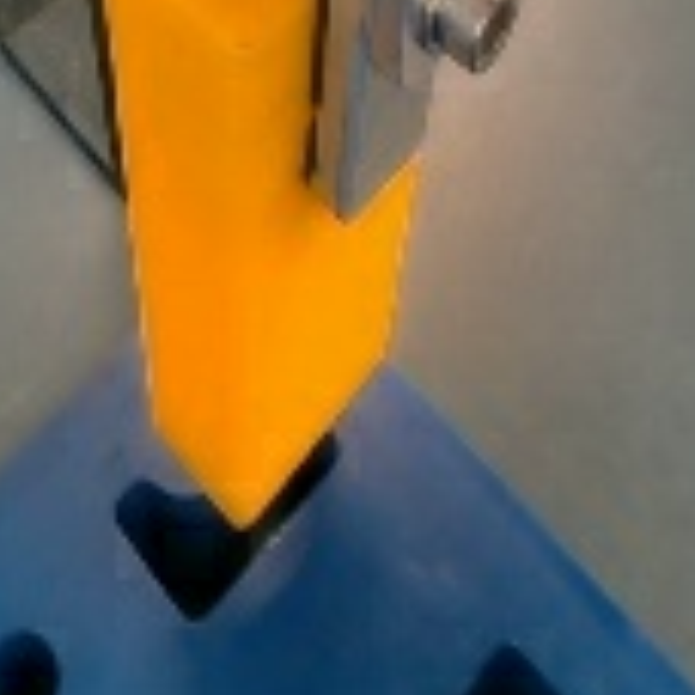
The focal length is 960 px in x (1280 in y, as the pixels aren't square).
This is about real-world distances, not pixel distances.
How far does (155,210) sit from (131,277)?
0.560 ft

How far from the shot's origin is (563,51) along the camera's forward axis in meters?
0.374

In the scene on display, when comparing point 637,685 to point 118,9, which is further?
point 637,685

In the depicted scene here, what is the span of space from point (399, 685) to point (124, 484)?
2.90 inches

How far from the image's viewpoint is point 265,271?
0.493 feet

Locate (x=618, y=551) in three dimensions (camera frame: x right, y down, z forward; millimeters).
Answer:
(78, 44, 288)

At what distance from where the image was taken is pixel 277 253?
0.150m

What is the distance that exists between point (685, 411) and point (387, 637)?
13.5 cm

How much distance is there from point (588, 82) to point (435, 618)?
203mm

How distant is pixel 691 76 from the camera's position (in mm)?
373

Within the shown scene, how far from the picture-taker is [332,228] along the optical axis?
0.528ft

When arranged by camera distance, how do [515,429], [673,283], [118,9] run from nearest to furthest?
[118,9]
[515,429]
[673,283]

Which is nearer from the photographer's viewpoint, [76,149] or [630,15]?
[76,149]

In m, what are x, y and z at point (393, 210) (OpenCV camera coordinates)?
(0.008, -0.019, 0.175)

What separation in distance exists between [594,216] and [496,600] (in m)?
0.148

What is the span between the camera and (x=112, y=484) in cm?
23.0

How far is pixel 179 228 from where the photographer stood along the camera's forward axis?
14.9 centimetres

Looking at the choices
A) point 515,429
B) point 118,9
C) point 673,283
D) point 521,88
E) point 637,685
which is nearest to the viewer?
point 118,9

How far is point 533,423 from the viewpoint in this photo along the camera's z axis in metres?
0.303

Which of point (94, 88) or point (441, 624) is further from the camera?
point (94, 88)

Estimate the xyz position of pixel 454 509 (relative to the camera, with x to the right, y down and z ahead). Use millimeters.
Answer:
(25, 29, 234)

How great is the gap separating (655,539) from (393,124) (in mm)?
184

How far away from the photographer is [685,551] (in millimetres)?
289
